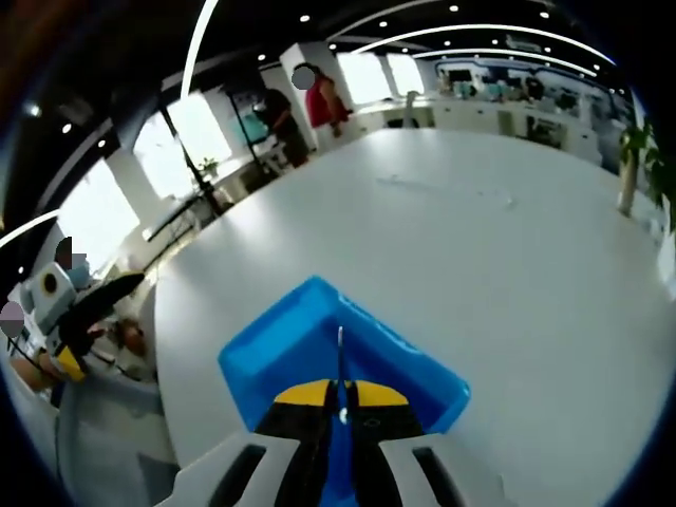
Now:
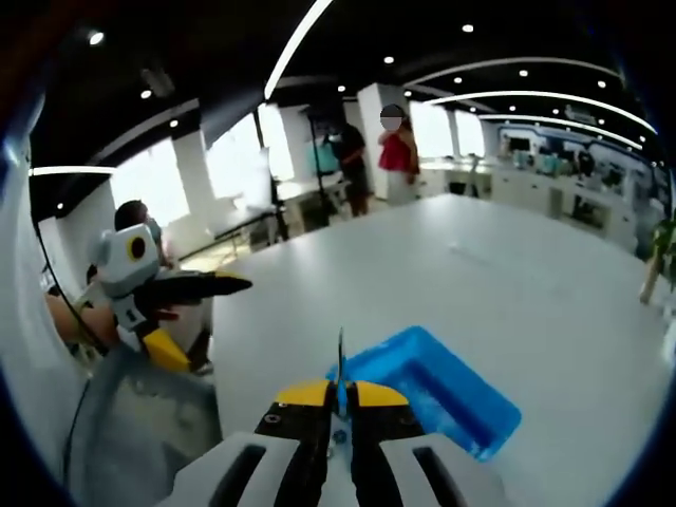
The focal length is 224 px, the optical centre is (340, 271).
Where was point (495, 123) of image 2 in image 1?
[432, 60]
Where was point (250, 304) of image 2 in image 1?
[183, 296]
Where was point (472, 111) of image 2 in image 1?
[405, 52]
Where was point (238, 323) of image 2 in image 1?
[174, 319]
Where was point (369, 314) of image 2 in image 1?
[285, 272]
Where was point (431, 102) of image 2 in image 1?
[359, 51]
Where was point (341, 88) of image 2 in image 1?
[261, 56]
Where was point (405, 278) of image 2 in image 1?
[325, 223]
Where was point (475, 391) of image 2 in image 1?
[400, 351]
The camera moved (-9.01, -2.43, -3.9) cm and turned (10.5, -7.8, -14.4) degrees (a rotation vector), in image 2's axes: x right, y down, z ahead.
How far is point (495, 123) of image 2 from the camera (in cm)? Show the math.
In image 1: (432, 60)
Lens distortion: too large to triangulate
Depth by eye ≈ 421.1 cm
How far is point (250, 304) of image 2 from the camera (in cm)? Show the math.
In image 1: (183, 296)
Lens distortion: too large to triangulate
Depth by eye ≈ 45.4 cm
